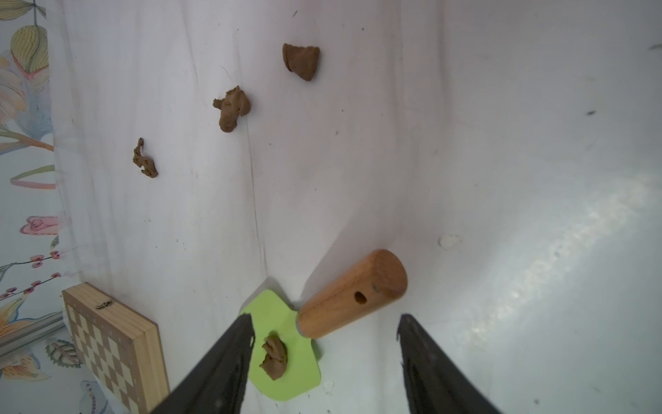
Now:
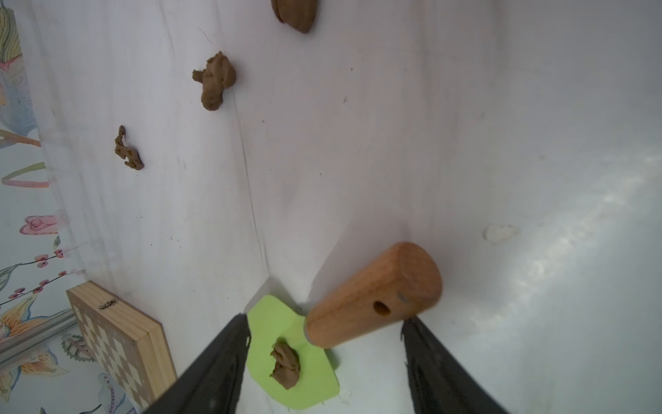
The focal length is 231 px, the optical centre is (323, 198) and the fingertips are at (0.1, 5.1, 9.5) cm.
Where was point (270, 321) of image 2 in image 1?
[266, 317]
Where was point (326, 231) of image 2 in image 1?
[318, 238]
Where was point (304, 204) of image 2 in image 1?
[301, 214]
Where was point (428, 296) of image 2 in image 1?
[394, 289]
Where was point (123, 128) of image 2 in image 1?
[142, 140]
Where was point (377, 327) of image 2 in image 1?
[357, 316]
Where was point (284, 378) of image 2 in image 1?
[272, 370]
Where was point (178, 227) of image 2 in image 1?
[185, 231]
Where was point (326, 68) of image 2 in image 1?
[323, 108]
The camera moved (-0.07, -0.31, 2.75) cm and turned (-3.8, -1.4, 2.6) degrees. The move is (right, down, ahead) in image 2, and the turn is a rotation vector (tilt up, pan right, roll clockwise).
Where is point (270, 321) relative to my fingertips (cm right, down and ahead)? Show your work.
In image 1: (266, 317)
Lens distortion: small
Without the rotation = (266, 317) rotated by (3.8, 1.4, -2.6) degrees = (279, 300)
Disparity in y = 300 − 321 = -21 px
Pixels from centre = 300 − 198 = 102 px
Depth = (focal length × move down − pixels from centre × move ahead) / disparity = (231 × (-0.31) − 102 × 2.75) / (-21) = (-71.61 − 280.5) / (-21) = -352.11 / (-21) = 16.8 cm
Right of the camera ≈ -3.9 cm
Down from the camera ≈ 8.3 cm
From the fingertips = (right, down, depth) − fingertips = (-3.9, 8.3, 16.8) − (0.1, 5.1, 9.5) = (-4.0, 3.2, 7.3) cm
Between the fingers? no
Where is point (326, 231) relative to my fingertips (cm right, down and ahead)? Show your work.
In image 1: (318, 238)
Lens distortion: small
Without the rotation = (318, 238) rotated by (3.8, 1.4, -2.6) degrees = (325, 222)
Disparity in y = 222 − 231 = -9 px, too small to triangulate
Estimated depth ≈ 13.0 cm
Right of the camera ≈ 0.1 cm
Down from the camera ≈ 1.7 cm
From the fingertips = (right, down, depth) − fingertips = (0.1, 1.7, 13.0) − (0.1, 5.1, 9.5) = (0.0, -3.4, 3.5) cm
Between the fingers? no
